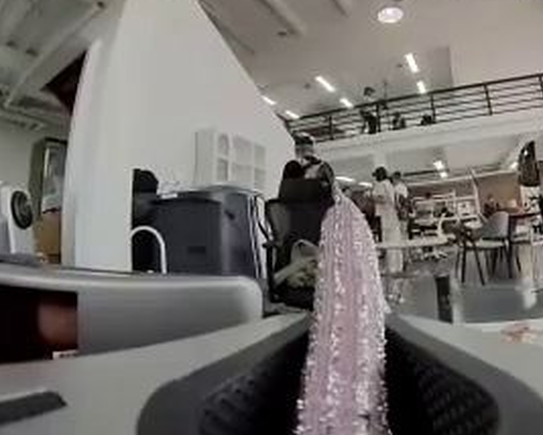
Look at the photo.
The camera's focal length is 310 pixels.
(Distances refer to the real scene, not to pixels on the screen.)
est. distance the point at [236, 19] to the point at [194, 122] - 4.8 m.
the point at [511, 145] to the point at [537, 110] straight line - 0.9 m.
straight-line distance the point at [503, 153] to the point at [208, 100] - 5.6 m.
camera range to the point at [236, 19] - 6.4 m.
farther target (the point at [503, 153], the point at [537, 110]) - The point at [503, 153].
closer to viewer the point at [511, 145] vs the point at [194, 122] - The point at [194, 122].
